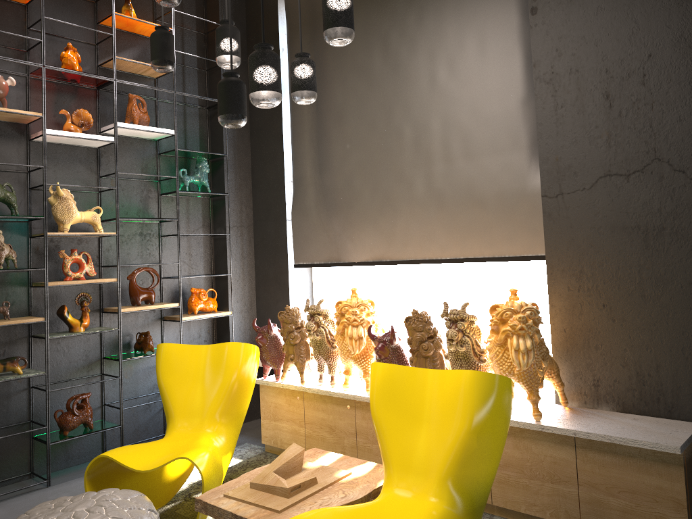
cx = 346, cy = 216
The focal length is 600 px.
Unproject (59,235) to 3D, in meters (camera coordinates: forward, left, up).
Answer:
(3.98, 1.91, -0.13)

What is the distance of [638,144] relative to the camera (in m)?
3.00

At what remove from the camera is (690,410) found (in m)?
2.83

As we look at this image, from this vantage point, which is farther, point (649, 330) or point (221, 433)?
point (221, 433)

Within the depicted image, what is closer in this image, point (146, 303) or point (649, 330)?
point (649, 330)

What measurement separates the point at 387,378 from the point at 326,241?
7.10 ft

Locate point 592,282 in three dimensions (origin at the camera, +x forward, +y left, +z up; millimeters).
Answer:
(3142, -1298, -350)

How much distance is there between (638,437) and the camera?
261cm

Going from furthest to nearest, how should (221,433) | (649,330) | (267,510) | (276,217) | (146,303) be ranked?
1. (276,217)
2. (146,303)
3. (221,433)
4. (649,330)
5. (267,510)

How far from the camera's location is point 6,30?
13.4ft

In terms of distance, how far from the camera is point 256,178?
17.4 ft

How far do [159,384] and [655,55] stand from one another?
10.8 ft

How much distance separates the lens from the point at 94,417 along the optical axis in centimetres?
433

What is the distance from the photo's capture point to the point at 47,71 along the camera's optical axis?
13.5ft

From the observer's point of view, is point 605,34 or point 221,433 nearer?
point 605,34

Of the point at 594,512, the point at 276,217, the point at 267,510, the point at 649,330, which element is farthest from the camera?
the point at 276,217

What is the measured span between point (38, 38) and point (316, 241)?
250 cm

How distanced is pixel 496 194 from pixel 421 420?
1683 mm

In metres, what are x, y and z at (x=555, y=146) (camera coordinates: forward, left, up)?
(3.29, -1.15, 0.38)

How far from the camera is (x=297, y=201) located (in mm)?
4959

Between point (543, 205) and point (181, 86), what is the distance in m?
3.24

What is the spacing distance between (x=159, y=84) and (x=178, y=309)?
6.13 feet

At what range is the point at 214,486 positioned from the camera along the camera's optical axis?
306 centimetres
